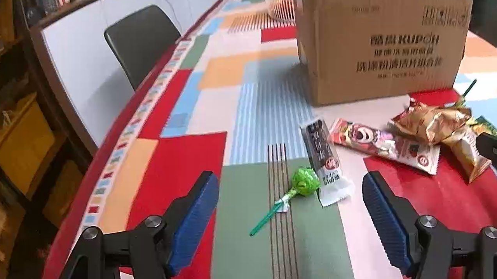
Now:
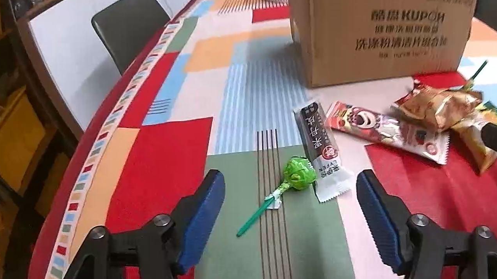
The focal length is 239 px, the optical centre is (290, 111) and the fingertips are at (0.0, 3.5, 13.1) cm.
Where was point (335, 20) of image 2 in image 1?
[338, 46]
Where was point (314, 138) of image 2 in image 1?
[319, 151]
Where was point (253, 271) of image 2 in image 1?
[264, 266]
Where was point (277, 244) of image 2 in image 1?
[285, 242]
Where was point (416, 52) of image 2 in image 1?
[412, 73]
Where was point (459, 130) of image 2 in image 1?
[450, 143]
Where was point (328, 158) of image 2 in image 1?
[330, 168]
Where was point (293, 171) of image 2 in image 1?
[300, 179]
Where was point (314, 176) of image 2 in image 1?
[318, 184]
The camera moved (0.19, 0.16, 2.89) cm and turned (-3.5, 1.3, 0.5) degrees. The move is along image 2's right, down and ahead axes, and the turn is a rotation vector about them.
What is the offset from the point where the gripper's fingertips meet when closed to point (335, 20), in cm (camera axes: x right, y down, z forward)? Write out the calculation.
Match in image 1: (338, 46)
Lens distortion: too large to triangulate
Depth ≈ 22.4 cm
Right of the camera ≈ 4.5 cm
Down from the camera ≈ -9.1 cm
Offset = (right, down, depth) - fingertips = (4.5, -9.1, 22.4) - (0.0, 3.5, 13.1) = (4.5, -12.6, 9.3) cm
Would closing now pinch that exact spot? no
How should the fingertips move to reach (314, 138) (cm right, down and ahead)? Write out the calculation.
Match in image 1: (319, 151)
Lens distortion: small
With the camera's turn undone = (319, 151) rotated by (3.5, -1.3, -0.5) degrees = (314, 136)
Shift in y = 136 - 138 = -2 px, too small to triangulate
Depth ≈ 20.5 cm
Right of the camera = (x - centre x) · depth / focal length = (314 - 290) · 20.5 / 239 = 2.1 cm
Down from the camera = (y - centre y) · depth / focal length = (138 - 111) · 20.5 / 239 = 2.3 cm
Offset = (right, down, depth) - fingertips = (2.1, 2.3, 20.5) - (0.0, 3.5, 13.1) = (2.1, -1.2, 7.4) cm
Would closing now pinch that exact spot? no
